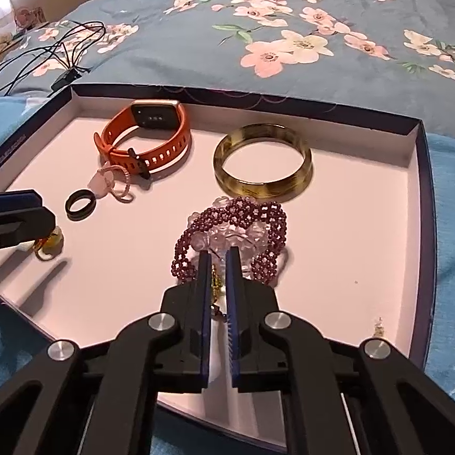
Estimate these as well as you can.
- Assess: is the orange watch too wide for a finger spread of 0.04 m? True or false?
- true
- Does the tray seen at x=358, y=258 lie closer to the camera than the orange watch, or farther from it?
- closer
- Quick one: in the image, is the tray seen at x=358, y=258 right of the orange watch or left of it?
- right
